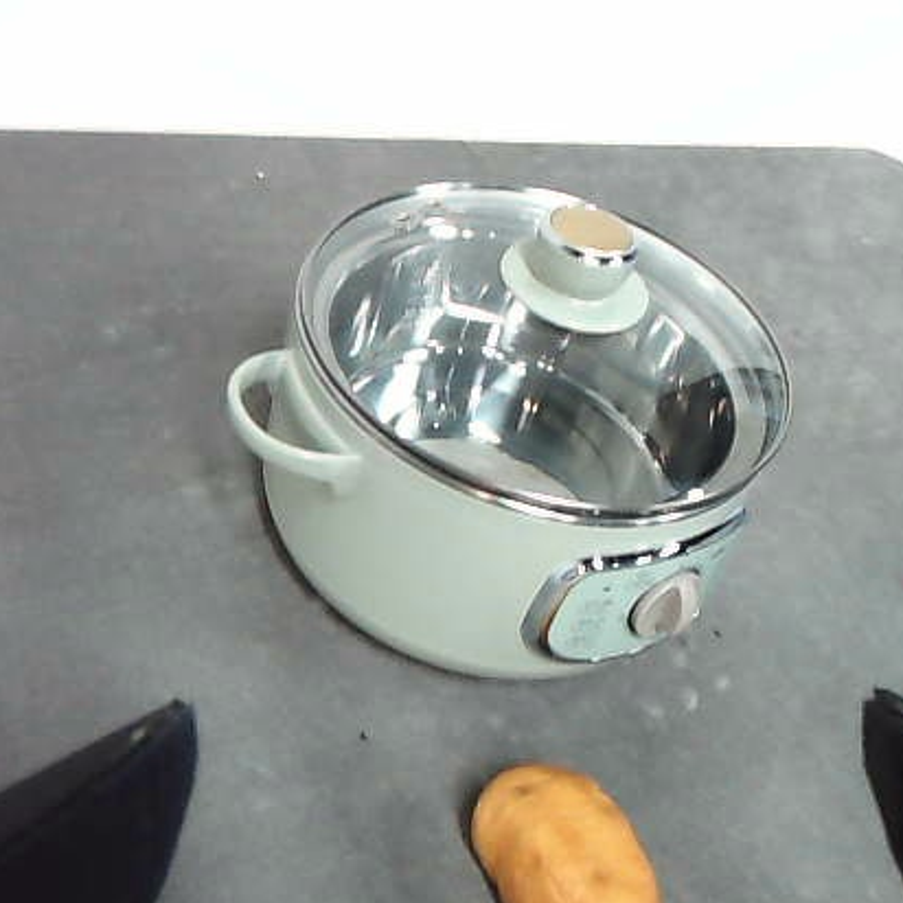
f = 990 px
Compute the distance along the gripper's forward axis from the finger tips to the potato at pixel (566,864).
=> 0.207 m.
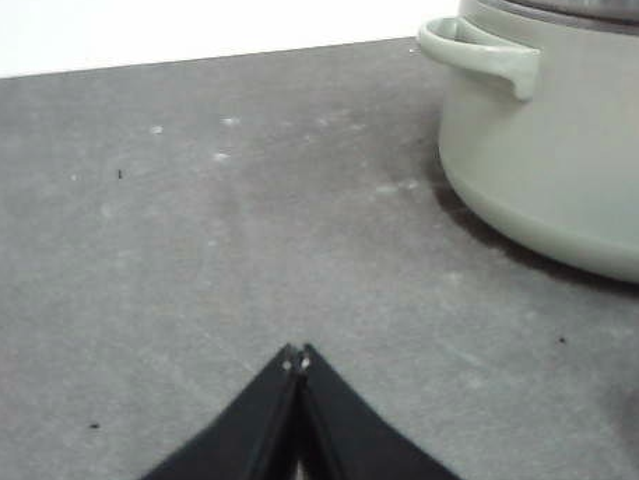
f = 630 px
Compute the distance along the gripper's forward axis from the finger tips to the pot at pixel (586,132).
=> 0.173 m.
